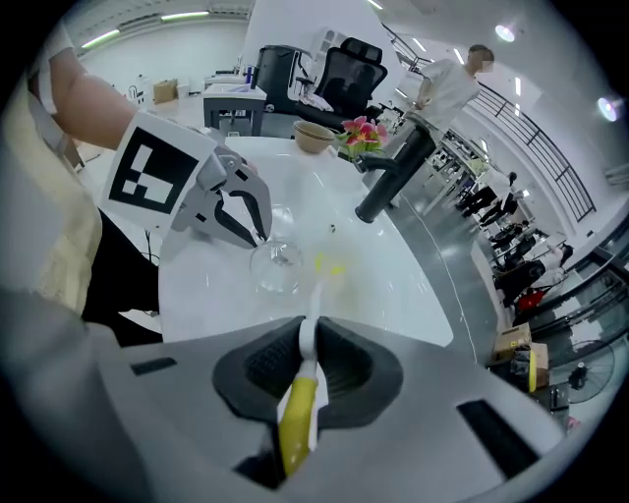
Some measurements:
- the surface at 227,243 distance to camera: 194 mm
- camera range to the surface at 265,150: 318 mm
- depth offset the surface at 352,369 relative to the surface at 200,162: -20 mm
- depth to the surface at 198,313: 133 mm
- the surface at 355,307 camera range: 204 mm
